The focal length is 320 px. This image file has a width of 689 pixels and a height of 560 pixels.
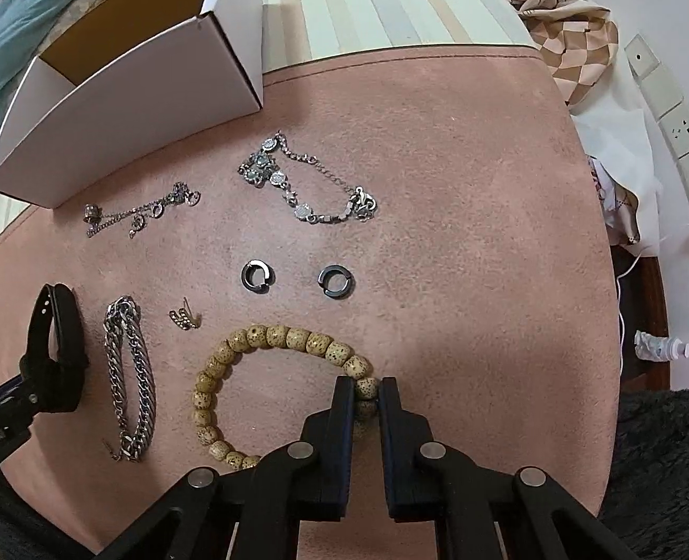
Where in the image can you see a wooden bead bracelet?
(242, 347)

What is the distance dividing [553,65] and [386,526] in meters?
0.683

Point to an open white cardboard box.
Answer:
[121,89]

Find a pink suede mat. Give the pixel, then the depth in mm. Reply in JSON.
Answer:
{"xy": [473, 210], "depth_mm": 132}

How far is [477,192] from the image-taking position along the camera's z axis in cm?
13.3

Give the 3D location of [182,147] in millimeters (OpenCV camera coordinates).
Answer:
(-90, -74, 153)

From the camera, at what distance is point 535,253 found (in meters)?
0.127

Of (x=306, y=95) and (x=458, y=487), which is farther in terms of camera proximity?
(x=306, y=95)

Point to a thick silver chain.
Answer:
[129, 368]

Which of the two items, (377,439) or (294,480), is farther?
(377,439)

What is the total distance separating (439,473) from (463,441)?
68 millimetres

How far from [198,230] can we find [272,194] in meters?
0.040

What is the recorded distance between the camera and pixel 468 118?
139 millimetres

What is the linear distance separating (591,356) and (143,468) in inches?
9.46

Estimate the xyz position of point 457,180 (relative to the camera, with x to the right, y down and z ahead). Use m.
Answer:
(0.050, -0.045, 0.135)

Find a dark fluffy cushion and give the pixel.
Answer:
(683, 473)

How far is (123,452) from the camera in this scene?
0.436 feet

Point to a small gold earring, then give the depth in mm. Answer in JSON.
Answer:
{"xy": [184, 318], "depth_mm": 139}

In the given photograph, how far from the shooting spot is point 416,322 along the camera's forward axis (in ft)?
0.421

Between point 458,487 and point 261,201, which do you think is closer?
point 458,487

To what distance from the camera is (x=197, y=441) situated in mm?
131

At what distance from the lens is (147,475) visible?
13.1cm

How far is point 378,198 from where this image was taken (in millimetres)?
137
